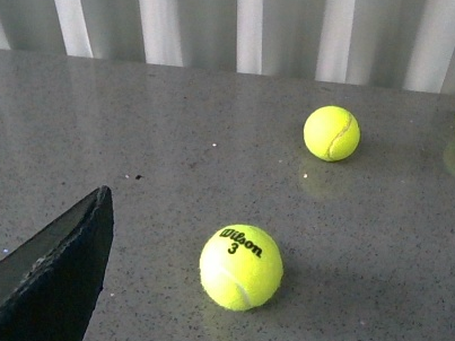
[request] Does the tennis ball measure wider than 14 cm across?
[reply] No.
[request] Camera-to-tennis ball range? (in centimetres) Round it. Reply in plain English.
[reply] Maybe 34 cm.
